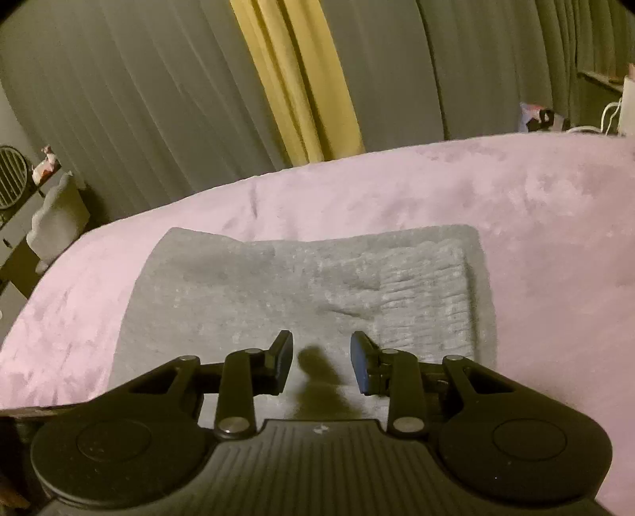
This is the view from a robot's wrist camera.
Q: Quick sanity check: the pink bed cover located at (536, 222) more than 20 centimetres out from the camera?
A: Yes.
